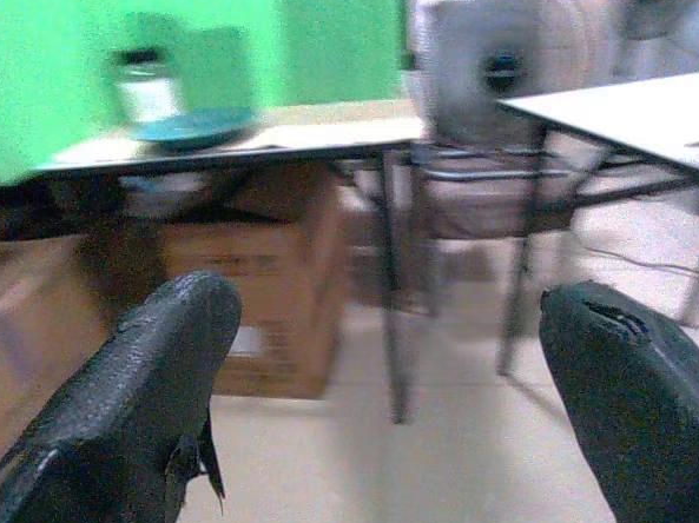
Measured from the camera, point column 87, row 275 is 97 cm away.
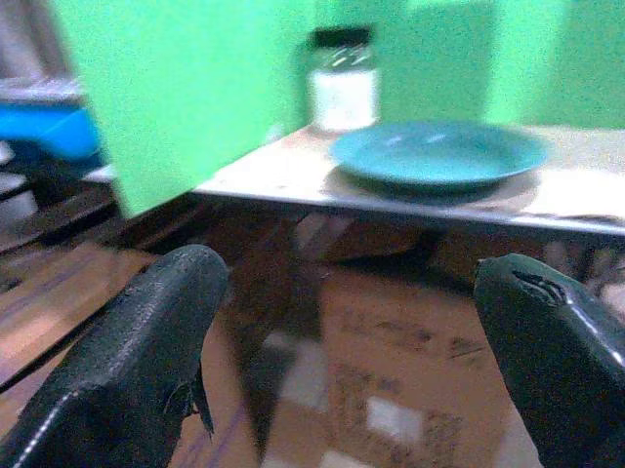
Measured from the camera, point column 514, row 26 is 55 cm away.
